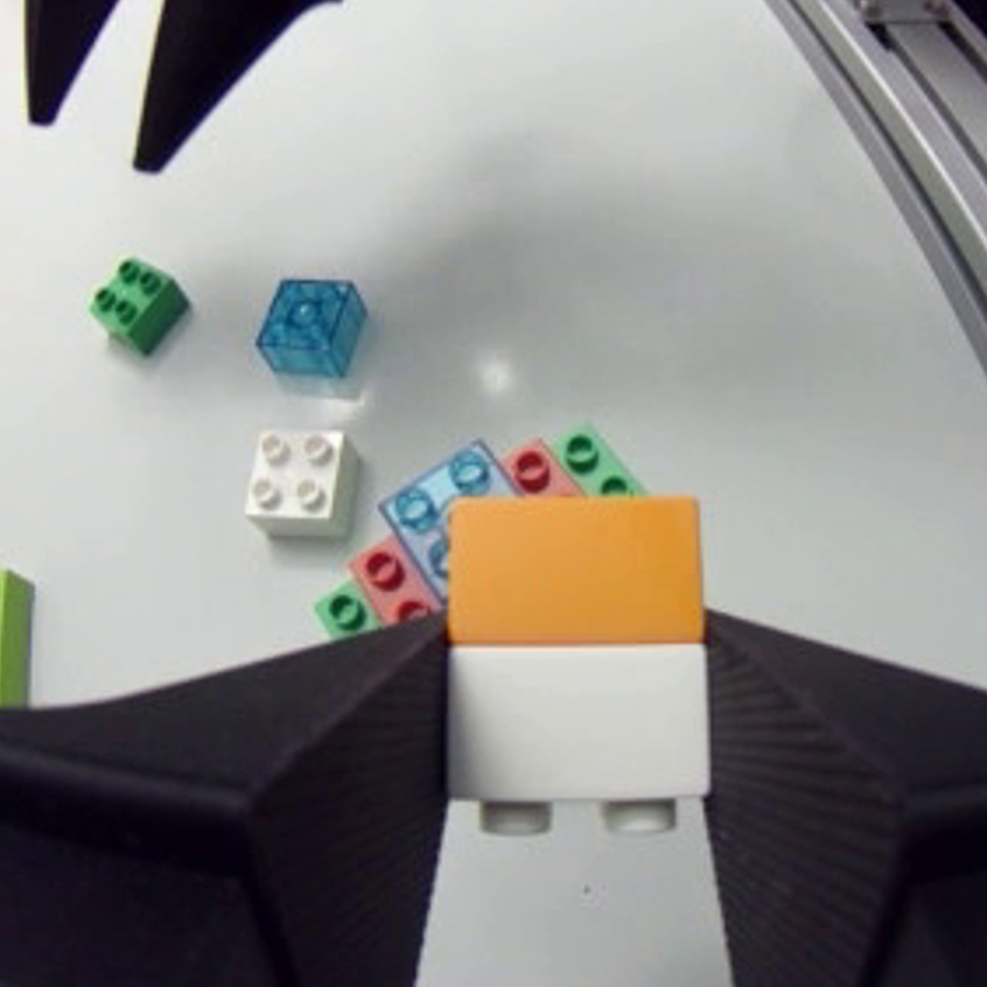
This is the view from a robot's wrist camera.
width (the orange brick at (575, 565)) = 2 centimetres
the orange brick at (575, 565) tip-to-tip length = 3 centimetres
